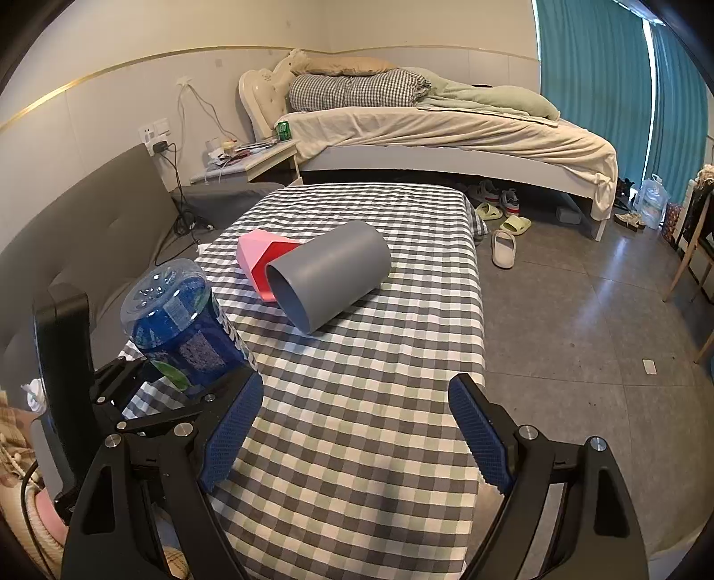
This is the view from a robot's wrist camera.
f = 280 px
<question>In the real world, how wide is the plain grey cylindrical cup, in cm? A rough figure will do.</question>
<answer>6 cm</answer>
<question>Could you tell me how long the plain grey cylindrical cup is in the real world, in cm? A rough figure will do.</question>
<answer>12 cm</answer>
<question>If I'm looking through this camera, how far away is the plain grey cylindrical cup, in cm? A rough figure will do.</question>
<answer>22 cm</answer>
